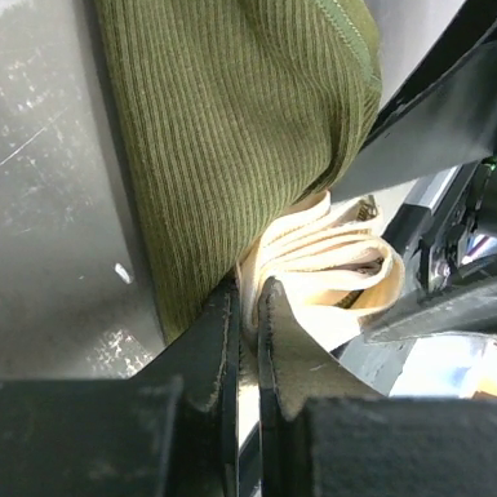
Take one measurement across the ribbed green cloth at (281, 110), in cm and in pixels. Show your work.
Physical size ~ 6.4 cm
Endpoints: (123, 128), (379, 100)
Size in the image = sqrt((379 - 123)**2 + (128 - 100)**2) = 258 px
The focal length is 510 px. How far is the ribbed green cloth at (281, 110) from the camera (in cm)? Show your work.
Distance = focal length * physical size / size in the image = 510 * 6.4 / 258 = 12.7 cm
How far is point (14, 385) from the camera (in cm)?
3.4
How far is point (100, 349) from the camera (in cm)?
12.6
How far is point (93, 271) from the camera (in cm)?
11.7
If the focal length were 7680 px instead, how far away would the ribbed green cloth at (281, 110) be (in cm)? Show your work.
Distance = focal length * physical size / size in the image = 7680 * 6.4 / 258 = 190.5 cm
